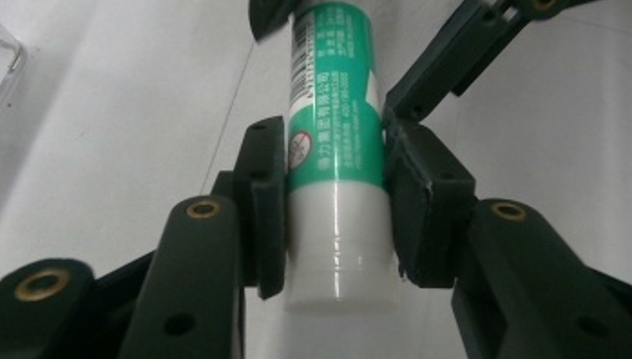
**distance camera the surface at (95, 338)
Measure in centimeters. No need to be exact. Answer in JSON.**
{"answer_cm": 6}

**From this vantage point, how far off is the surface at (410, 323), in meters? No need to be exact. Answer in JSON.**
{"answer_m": 0.14}

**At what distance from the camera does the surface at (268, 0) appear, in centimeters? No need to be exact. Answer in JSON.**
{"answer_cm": 10}

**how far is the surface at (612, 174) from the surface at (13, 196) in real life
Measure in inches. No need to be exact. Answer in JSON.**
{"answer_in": 9}

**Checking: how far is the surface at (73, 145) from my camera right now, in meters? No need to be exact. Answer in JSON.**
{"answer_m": 0.15}

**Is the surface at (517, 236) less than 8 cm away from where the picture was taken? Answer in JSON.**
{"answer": true}

